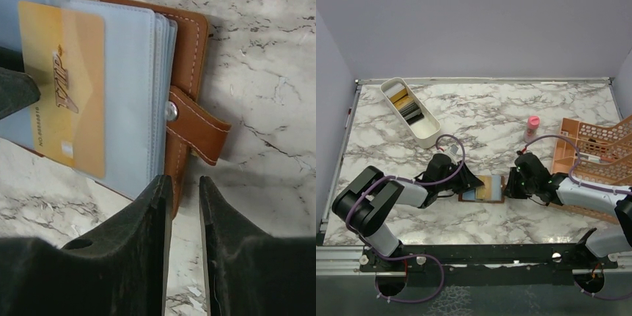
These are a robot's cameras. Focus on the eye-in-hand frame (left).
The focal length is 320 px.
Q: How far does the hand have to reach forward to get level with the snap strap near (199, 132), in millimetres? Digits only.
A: 11
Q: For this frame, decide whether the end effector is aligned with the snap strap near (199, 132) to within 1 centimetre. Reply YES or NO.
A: NO
